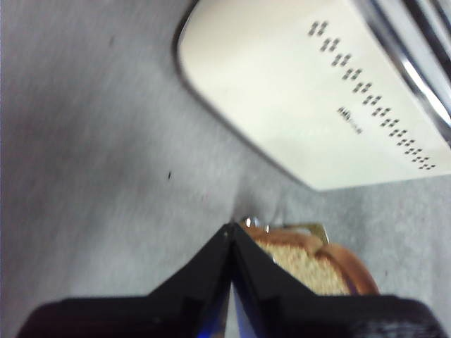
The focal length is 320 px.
Is the right half of the image free of the toaster?
no

If I add a logo on one half, which half keeps it off the toaster, right or left?
left

